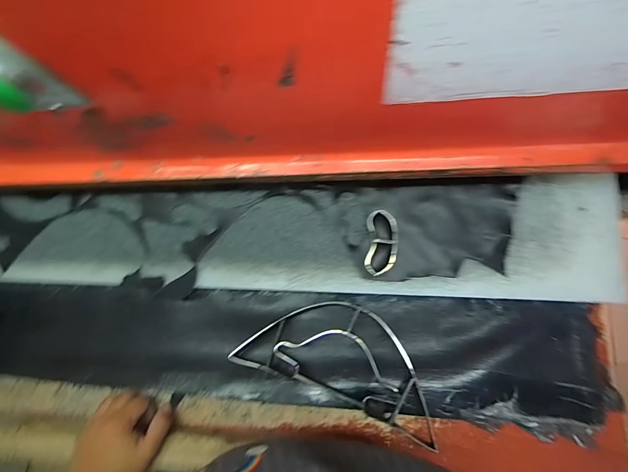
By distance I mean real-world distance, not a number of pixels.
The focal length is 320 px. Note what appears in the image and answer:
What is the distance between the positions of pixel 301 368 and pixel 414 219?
0.25 metres

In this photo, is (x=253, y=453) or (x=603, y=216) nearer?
(x=253, y=453)

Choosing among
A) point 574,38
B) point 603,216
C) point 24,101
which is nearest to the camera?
point 574,38

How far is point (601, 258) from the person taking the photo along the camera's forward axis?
393mm

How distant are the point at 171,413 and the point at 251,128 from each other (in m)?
0.37

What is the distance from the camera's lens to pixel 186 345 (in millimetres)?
461

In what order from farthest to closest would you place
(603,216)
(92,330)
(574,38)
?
(92,330) → (603,216) → (574,38)

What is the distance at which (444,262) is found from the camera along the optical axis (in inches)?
16.16

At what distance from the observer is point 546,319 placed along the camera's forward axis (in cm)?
41.7

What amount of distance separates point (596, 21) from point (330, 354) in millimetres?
402

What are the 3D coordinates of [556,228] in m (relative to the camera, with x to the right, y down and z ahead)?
(0.302, -0.010, 0.403)

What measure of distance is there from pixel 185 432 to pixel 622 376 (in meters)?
1.70

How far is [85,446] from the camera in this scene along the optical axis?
1.234 ft

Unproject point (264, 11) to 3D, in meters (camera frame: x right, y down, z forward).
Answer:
(-0.027, -0.124, 0.179)

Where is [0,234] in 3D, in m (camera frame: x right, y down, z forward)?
(-0.481, -0.003, 0.496)

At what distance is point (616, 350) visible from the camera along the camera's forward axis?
131.6cm

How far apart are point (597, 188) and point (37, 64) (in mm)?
573

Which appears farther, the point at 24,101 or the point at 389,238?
the point at 389,238

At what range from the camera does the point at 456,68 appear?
0.23m

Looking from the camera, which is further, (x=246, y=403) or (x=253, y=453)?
(x=246, y=403)

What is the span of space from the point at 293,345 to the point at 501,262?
0.928ft

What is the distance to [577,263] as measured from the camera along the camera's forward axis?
395 millimetres

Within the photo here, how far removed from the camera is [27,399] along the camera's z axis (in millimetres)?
459
